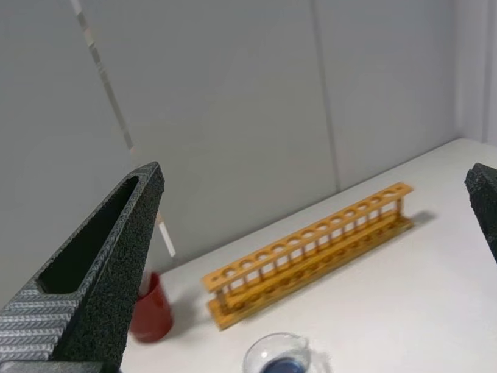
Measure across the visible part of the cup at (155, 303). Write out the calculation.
Physical size: about 10.2 cm
Endpoints: (147, 343), (161, 282)
Size in the image = sqrt((161 - 147)^2 + (343 - 282)^2) = 63 px
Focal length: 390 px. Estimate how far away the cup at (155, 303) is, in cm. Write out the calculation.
Depth = focal length * physical size / size in the image = 390 * 10.2 / 63 = 63.1 cm
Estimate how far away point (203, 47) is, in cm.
66.9
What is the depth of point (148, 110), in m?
0.67
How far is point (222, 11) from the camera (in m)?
0.66
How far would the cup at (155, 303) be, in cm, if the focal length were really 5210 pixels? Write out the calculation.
Depth = focal length * physical size / size in the image = 5210 * 10.2 / 63 = 843.5 cm
